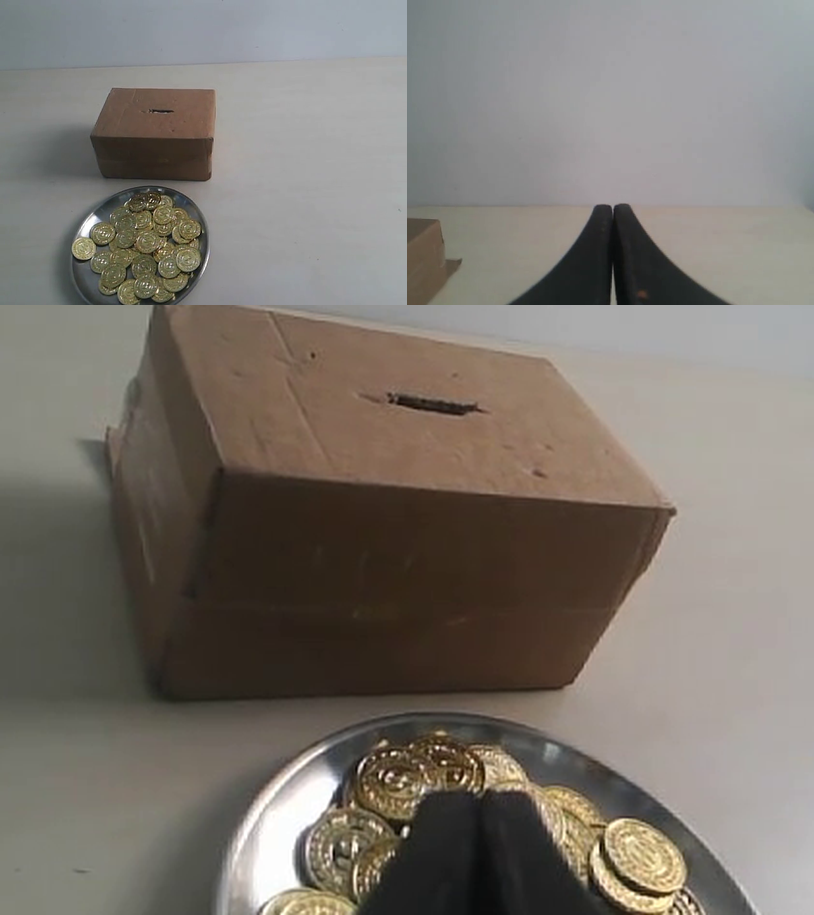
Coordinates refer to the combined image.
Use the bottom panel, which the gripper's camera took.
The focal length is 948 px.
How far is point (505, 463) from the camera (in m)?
0.375
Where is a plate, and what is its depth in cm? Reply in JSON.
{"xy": [257, 833], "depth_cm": 31.2}
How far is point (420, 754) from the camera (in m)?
0.365
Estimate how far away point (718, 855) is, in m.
0.402
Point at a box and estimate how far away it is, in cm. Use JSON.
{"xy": [385, 541], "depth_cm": 34.5}
